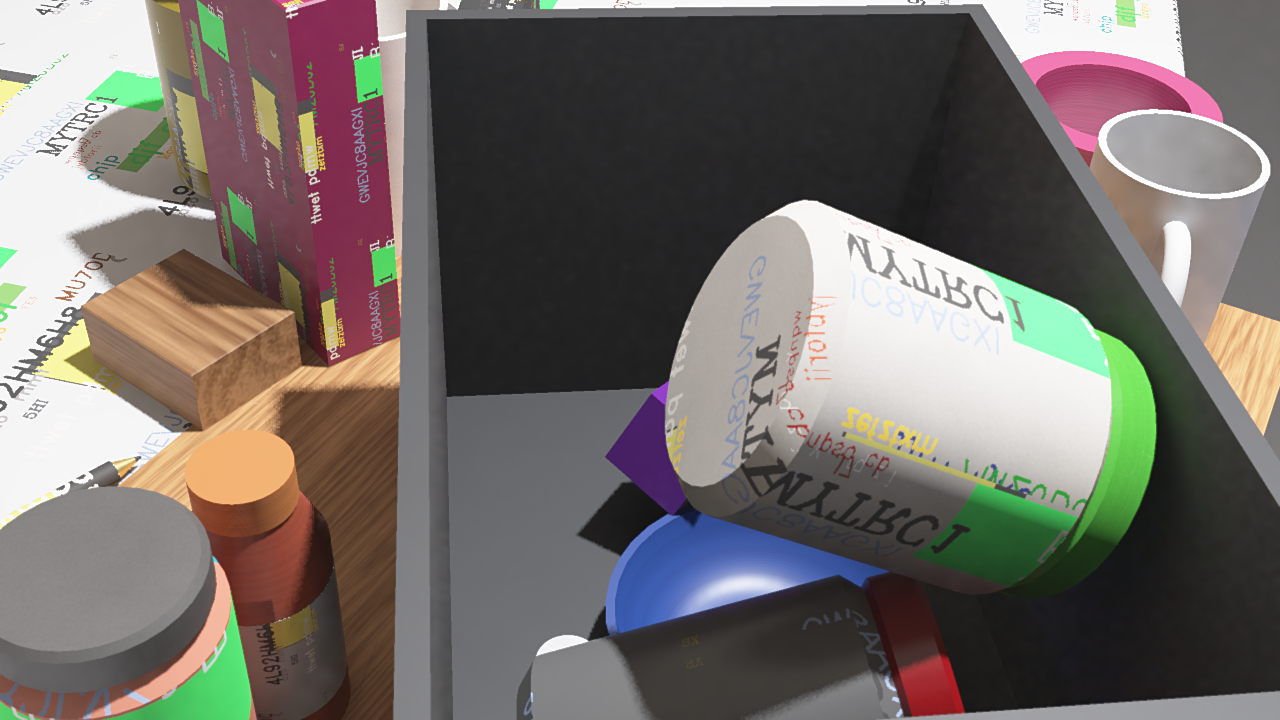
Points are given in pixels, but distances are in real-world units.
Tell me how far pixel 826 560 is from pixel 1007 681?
7.3 centimetres

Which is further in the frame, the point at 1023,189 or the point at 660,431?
the point at 660,431

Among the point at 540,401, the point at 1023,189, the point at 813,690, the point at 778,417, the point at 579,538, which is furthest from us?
the point at 540,401

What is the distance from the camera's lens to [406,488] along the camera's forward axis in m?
0.31

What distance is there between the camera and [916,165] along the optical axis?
1.767 feet

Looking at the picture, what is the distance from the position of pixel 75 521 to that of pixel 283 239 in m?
0.23

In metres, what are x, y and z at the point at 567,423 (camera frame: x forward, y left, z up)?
(0.576, 0.029, -0.025)

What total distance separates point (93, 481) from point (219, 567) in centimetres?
17.6

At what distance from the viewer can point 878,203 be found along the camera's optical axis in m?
0.55

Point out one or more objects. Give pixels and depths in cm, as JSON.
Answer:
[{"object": "block", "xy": [192, 337], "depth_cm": 56.6}, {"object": "jar", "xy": [906, 410], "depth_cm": 33.0}]

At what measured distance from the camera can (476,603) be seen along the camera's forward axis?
1.650 feet

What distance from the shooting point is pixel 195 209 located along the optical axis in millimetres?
684

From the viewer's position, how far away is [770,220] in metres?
0.36

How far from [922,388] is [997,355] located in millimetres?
24

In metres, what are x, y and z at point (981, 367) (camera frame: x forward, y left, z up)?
(0.338, -0.080, -0.002)

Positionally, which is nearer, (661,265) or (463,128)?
(463,128)

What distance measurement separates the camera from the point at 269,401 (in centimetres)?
58.3

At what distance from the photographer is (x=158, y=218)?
0.68m
